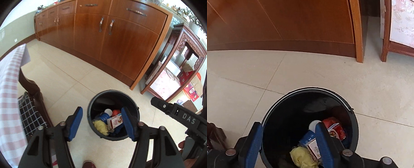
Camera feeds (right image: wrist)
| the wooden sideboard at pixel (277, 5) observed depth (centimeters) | 52.4 |
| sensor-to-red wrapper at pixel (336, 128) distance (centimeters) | 37.8 |
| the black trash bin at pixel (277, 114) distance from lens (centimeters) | 37.0 |
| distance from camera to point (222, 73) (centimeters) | 96.9 |
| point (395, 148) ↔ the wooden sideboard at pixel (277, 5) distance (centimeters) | 74.6 |
